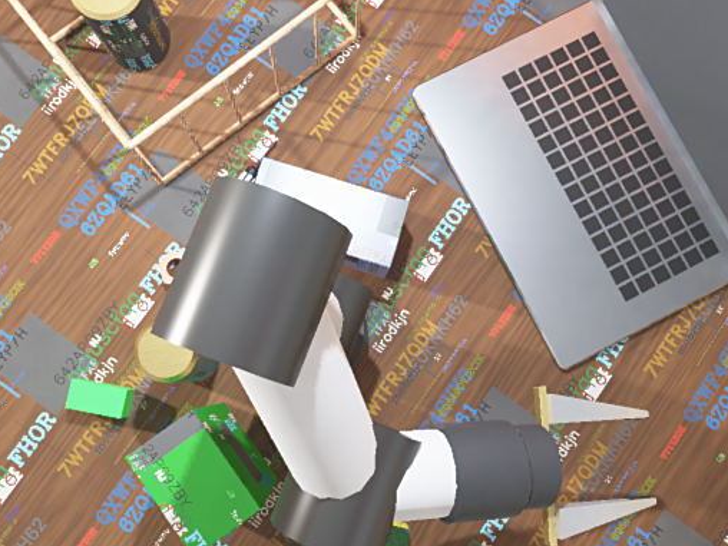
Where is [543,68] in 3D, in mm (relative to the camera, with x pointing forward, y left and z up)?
(803, -186, 212)

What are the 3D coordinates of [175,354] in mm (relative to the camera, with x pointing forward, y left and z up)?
(631, 155, -67)

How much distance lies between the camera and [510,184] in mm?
787

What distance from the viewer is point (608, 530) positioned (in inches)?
29.74

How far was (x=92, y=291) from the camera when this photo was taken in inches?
30.26

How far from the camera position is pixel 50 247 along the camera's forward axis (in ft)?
2.536

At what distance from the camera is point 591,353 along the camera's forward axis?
2.514 feet

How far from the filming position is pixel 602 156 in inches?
31.22

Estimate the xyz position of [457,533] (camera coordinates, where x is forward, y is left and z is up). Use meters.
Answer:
(0.750, -0.092, -0.256)

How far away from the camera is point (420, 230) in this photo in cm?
78.9

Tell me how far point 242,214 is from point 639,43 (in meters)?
0.569

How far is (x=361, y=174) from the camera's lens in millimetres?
795

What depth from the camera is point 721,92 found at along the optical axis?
0.741m
